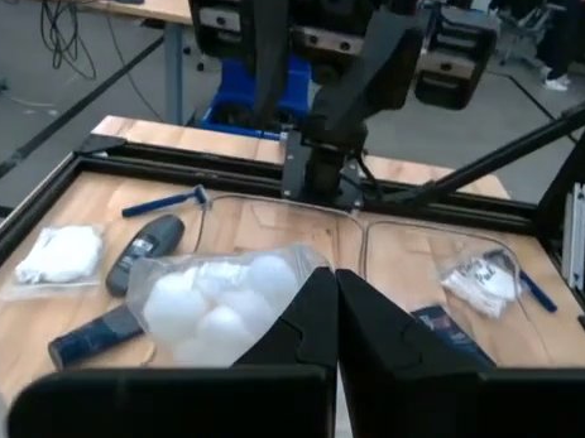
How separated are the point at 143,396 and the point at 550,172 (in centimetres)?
320.9

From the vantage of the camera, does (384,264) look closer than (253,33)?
No

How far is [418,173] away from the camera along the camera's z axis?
762mm

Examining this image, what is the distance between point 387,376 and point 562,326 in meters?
0.569

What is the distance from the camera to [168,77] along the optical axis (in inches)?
84.22

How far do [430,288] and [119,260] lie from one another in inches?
15.00

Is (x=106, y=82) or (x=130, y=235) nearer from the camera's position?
(x=130, y=235)

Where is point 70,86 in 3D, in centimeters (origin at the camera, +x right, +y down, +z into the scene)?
(-146.8, -87.6, 269.8)

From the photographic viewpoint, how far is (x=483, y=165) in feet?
1.917

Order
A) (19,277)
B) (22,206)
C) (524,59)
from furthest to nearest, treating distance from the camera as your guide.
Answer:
(524,59) → (22,206) → (19,277)

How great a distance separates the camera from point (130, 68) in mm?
3076

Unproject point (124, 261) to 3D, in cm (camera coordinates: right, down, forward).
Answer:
(-18.5, 4.7, 45.3)

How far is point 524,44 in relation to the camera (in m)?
4.673

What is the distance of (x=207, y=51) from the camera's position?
0.916 feet

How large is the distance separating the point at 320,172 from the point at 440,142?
252.1 centimetres

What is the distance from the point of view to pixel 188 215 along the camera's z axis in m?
0.571

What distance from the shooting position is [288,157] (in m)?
0.691

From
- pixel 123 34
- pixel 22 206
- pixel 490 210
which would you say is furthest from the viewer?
pixel 123 34

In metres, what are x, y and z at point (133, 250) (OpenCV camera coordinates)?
(-0.179, 0.036, 0.462)

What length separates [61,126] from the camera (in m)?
2.298

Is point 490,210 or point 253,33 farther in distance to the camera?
point 490,210

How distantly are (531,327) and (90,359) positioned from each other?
0.501 metres
